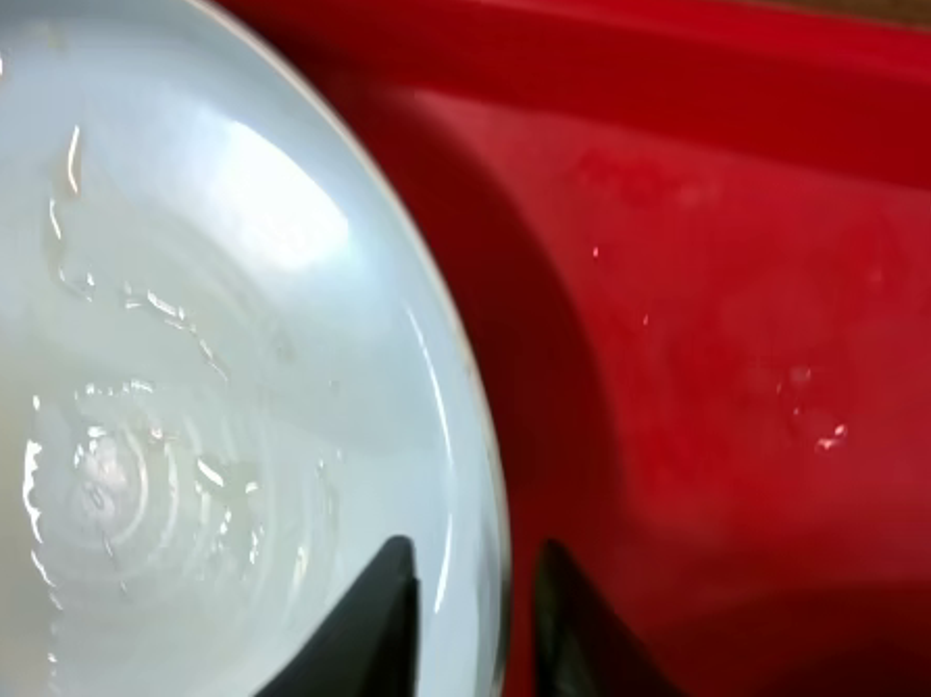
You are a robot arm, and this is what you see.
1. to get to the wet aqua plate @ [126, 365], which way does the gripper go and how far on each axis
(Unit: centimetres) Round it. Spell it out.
Seven centimetres to the left, one centimetre up, four centimetres forward
